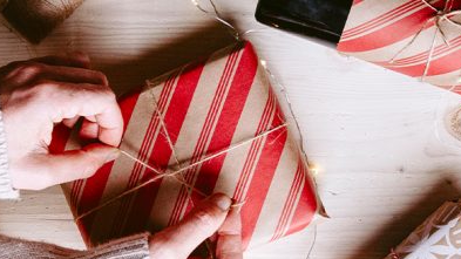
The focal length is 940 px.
Q: How far back from the lens is the wrapped present @ <197, 155>? Roughly is fine.
A: 67 centimetres
Q: I need the actual distance from the surface at <433, 114> to the surface at <253, 138>, not the on-screen one. Roughly is fine.
A: 14 centimetres
Q: Is the separation between the surface at <433, 114> and the camera under 50 centimetres? Write 1 for yes and 0 for no.
A: 0
Q: How far is the surface at <139, 158> from where the picture was taken? Roughly is fine.
A: 67 centimetres
Q: For the log: distance between the wrapped present @ <197, 155> and the surface at <94, 200>? Roughly is fine.
A: 8 centimetres
Q: Estimate how far from the lens the surface at <253, 138> is. Roughly is fine.
A: 67 centimetres
